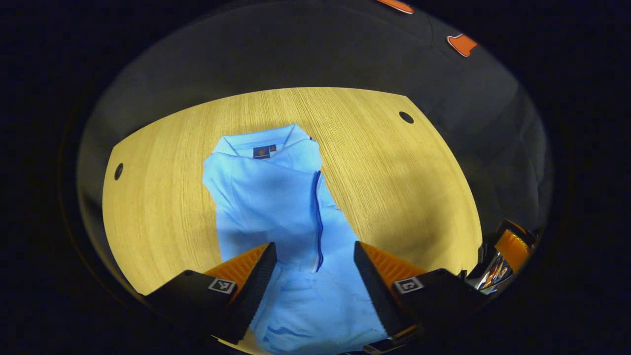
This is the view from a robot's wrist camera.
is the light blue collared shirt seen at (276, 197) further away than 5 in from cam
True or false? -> True
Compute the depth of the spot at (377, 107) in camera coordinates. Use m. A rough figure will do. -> Depth: 0.37 m.
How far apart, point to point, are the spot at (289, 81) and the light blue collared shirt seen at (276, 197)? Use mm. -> It comes to 320 mm.
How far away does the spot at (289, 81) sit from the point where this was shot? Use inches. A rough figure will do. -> Maybe 12 in.
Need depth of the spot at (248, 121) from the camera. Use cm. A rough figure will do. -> Somewhere near 29 cm.
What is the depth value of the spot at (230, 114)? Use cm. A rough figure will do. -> That's 29 cm.
